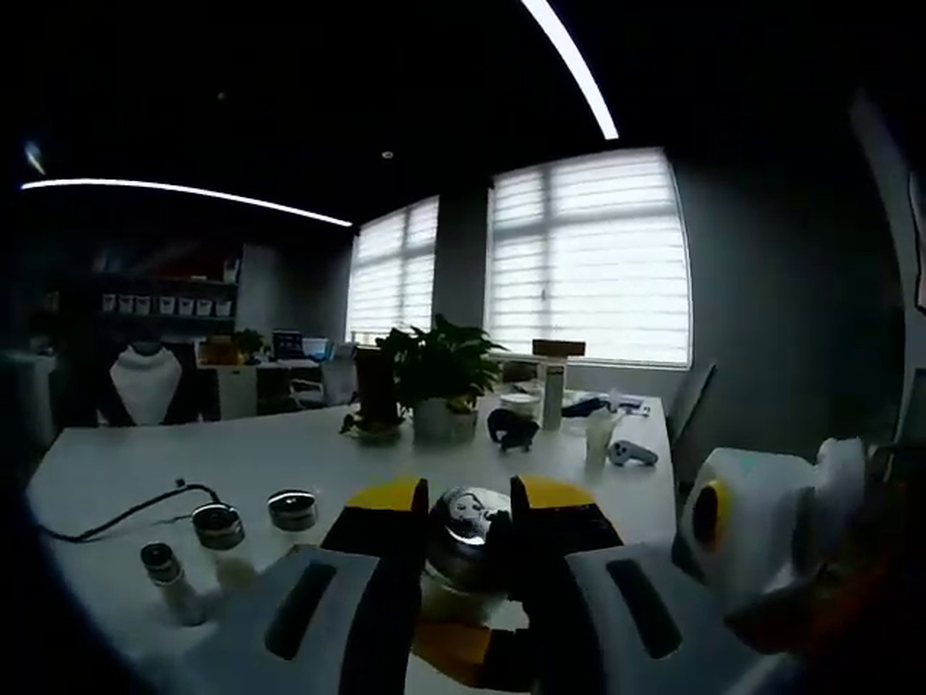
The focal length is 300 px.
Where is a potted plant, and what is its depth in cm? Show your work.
Pixel: (442, 365)
Opposite edges: (432, 328), (471, 436)
Apparent span = sqrt((471 - 432)^2 + (436 - 328)^2) = 115 px
Real span ≈ 33.4 cm
Distance = focal length * real span / apparent span = 300 * 33.4 / 115 = 87.1 cm
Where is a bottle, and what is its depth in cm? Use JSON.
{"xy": [291, 507], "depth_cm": 23.3}
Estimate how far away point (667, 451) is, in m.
0.685
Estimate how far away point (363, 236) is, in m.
3.936
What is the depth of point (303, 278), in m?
4.689
